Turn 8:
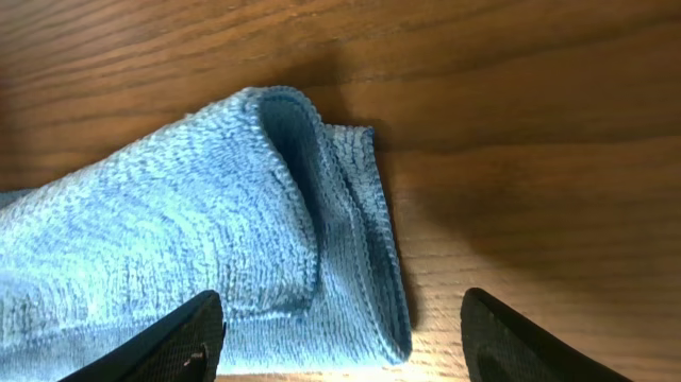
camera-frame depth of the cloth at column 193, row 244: 0.148 meters.
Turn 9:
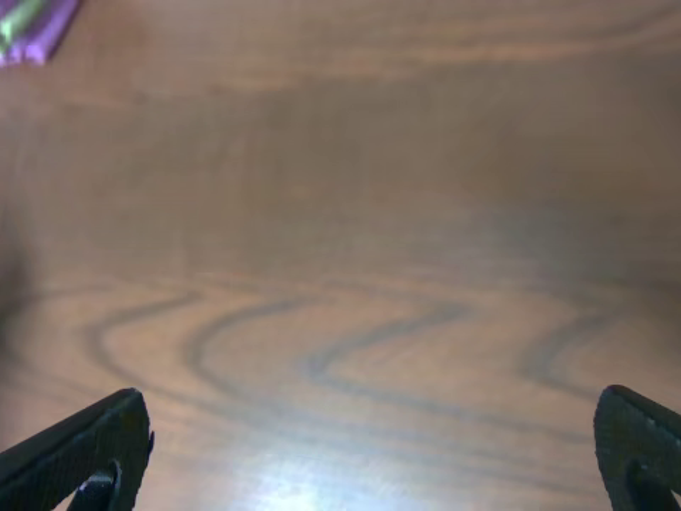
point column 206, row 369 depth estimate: 0.332 meters.
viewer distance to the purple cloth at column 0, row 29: 0.466 meters.
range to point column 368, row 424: 0.283 meters.
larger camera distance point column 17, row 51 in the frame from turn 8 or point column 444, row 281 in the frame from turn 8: Point column 17, row 51 in the frame from turn 8.
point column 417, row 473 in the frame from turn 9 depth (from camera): 0.265 meters.
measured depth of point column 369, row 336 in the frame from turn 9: 0.299 meters.
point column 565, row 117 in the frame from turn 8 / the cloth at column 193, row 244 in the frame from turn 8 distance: 0.145 meters.
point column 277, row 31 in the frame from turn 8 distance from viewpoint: 0.134 meters.
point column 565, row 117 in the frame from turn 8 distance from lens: 0.101 meters.
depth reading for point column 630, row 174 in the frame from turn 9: 0.273 meters.
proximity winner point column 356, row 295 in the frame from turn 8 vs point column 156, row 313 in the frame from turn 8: Point column 356, row 295 in the frame from turn 8.
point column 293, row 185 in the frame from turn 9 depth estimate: 0.354 meters.
